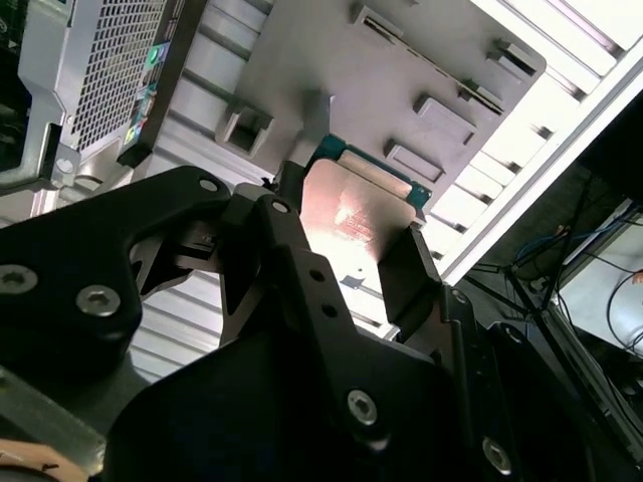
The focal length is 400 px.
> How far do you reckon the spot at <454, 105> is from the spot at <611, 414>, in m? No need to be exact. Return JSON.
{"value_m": 1.07}
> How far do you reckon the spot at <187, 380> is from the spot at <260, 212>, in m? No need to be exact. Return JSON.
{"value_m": 0.05}
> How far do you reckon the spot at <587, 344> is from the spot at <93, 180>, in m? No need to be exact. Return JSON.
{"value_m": 1.85}
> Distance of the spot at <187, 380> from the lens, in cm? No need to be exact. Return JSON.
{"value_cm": 6}
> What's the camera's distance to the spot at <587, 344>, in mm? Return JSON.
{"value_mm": 1586}
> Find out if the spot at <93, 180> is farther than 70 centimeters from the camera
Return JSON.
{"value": false}
